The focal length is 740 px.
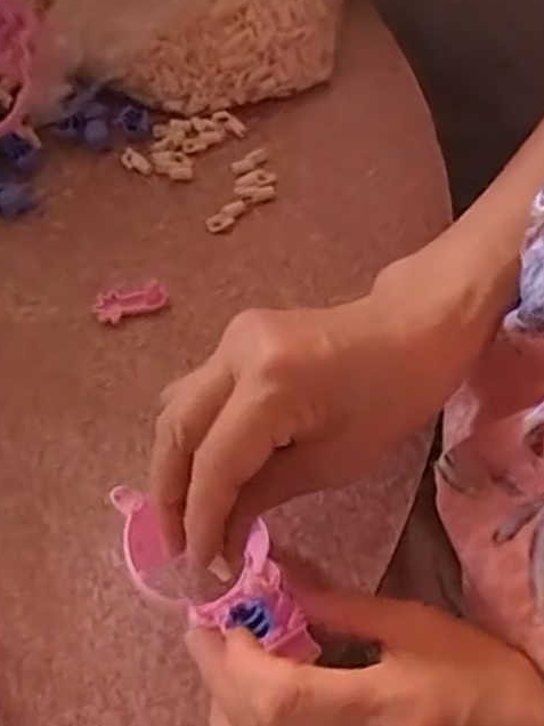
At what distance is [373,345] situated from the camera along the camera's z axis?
0.258 meters

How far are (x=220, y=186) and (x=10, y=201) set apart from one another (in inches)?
5.06

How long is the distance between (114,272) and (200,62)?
151mm

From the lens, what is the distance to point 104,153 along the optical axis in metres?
0.477

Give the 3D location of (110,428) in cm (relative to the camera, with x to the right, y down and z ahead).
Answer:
(-8.2, 3.3, 37.3)

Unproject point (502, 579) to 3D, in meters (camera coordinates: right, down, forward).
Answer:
(0.089, 0.083, 0.285)

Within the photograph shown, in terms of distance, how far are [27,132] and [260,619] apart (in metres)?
0.346

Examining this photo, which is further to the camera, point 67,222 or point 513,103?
point 513,103

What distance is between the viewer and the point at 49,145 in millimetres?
476

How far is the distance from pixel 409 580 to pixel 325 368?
6.47 inches

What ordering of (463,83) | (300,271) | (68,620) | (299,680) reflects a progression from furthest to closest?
(463,83) > (300,271) > (68,620) > (299,680)

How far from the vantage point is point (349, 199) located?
1.453ft

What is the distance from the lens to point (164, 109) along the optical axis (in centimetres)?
48.6

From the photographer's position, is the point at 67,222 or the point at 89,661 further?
the point at 67,222

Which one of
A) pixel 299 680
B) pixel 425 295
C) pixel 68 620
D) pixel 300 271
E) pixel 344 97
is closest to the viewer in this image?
pixel 299 680

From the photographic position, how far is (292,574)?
0.297 m

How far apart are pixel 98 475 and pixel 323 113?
27.6cm

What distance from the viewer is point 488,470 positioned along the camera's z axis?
12.15 inches

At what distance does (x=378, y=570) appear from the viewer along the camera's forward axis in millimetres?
327

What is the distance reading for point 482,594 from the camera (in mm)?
291

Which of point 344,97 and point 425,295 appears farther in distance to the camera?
point 344,97

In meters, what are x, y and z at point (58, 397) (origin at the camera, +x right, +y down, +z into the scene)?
(-0.111, 0.018, 0.381)

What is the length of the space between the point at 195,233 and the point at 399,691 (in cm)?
28.9
